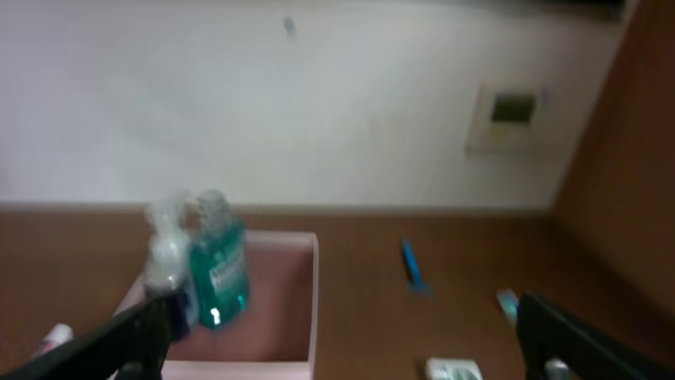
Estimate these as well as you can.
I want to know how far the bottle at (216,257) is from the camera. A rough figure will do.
Maybe 379 mm.
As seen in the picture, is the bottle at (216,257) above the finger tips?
Yes.
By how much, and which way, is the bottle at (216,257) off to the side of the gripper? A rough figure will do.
132 mm left to line up with the bottle at (216,257).
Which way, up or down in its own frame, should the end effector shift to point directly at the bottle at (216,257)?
To aim directly at the bottle at (216,257), the end effector must shift, in its own frame, down.
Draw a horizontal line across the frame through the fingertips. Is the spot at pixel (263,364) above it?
No.
